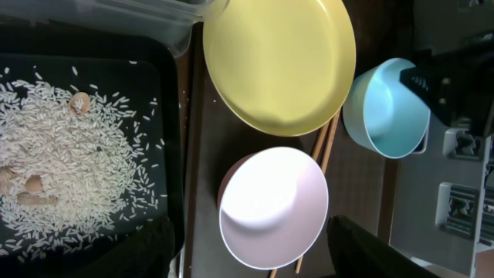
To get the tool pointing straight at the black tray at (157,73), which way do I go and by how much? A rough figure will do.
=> left by 8 cm, then up by 3 cm
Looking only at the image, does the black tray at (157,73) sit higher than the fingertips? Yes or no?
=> yes
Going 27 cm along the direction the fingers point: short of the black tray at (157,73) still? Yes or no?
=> no
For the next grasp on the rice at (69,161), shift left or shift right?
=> left
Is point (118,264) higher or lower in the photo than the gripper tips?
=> lower
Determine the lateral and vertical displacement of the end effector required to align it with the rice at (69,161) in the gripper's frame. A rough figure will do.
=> left by 14 cm, then down by 3 cm
